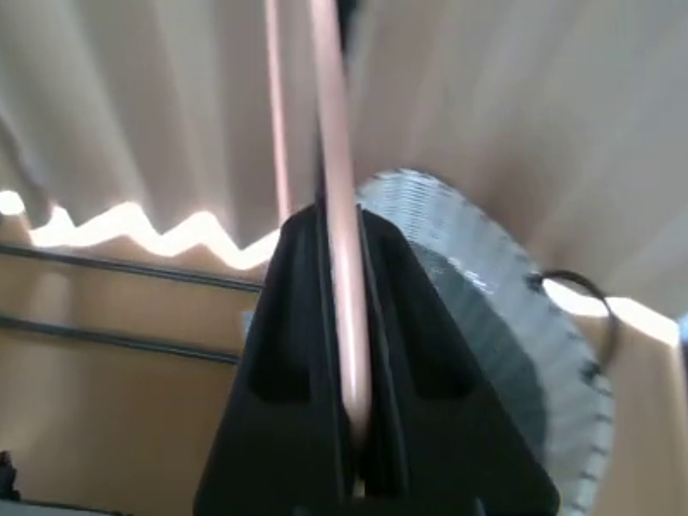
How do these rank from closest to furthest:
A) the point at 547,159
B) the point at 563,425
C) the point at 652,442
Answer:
1. the point at 563,425
2. the point at 547,159
3. the point at 652,442

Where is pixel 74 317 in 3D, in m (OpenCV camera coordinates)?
(-0.546, 0.121, 1.089)

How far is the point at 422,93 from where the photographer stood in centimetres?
82.4

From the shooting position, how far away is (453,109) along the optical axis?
2.781 ft

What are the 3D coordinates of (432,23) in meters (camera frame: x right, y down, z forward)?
(0.111, -0.298, 0.716)

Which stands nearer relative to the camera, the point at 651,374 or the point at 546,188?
the point at 546,188

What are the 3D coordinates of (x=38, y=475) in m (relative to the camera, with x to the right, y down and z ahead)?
(-0.546, 0.390, 0.955)

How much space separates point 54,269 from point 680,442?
1324mm

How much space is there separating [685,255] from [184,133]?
36.77 inches

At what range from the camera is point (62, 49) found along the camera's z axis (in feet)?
2.491

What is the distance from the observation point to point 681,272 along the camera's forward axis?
1.138 metres

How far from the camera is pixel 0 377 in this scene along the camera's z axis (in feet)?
3.338

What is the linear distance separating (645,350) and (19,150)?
1332 mm

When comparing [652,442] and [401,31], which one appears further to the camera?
[652,442]

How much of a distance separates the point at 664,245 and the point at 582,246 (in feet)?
0.459

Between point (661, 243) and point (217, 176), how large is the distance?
0.832 metres

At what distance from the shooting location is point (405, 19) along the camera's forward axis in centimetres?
71.5

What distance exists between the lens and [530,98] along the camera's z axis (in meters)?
0.829

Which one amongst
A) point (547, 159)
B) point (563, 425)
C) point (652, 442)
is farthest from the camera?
point (652, 442)

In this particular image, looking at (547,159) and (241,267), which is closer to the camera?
(547,159)

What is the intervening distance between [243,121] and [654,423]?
3.320ft

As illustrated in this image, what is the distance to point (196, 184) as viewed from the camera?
103.4cm

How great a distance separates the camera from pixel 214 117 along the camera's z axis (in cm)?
89.0
